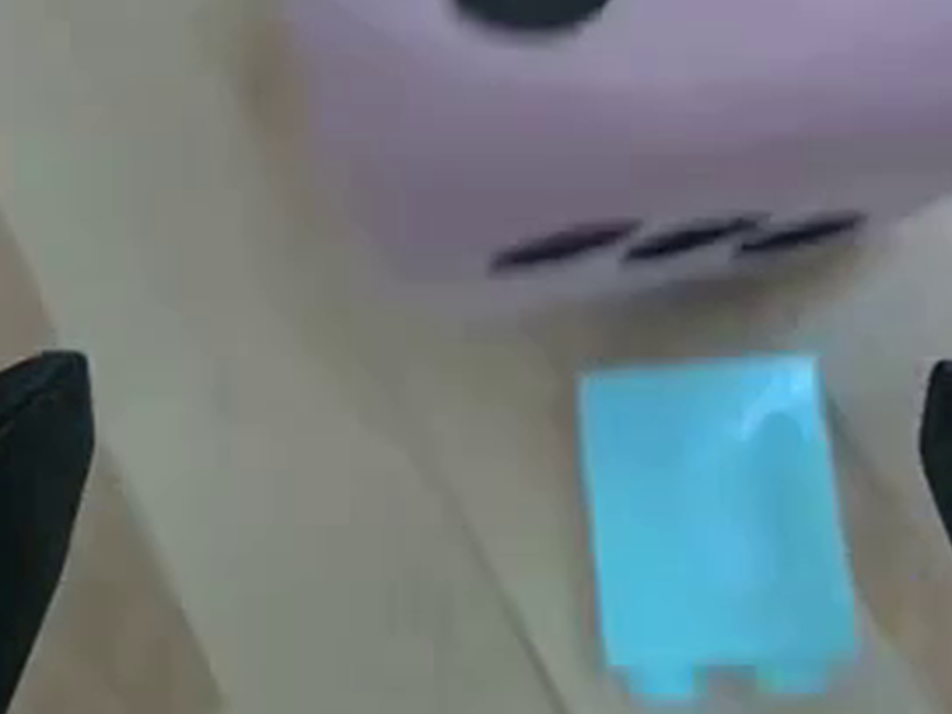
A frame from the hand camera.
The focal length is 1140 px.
Operator: 3 inches of clearance, enough for the small pale blue block?
Robot: yes
Operator: Estimate depth: the small pale blue block. (Unit: inches) Roughly is fine. Digits only.
Robot: 6
